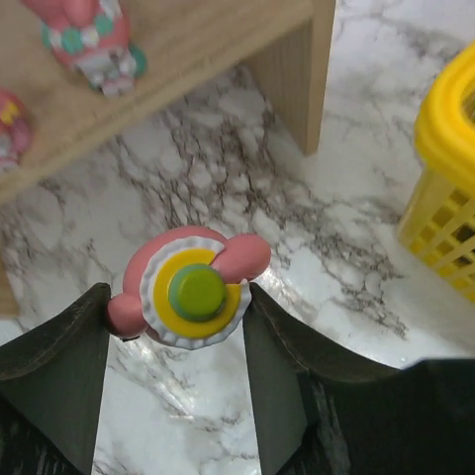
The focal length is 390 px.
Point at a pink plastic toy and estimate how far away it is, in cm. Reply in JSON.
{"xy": [185, 296], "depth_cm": 10.9}
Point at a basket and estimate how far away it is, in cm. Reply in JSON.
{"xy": [453, 227], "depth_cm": 23.7}
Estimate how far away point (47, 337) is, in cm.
9.2
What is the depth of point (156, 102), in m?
0.23
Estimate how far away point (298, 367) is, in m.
0.07
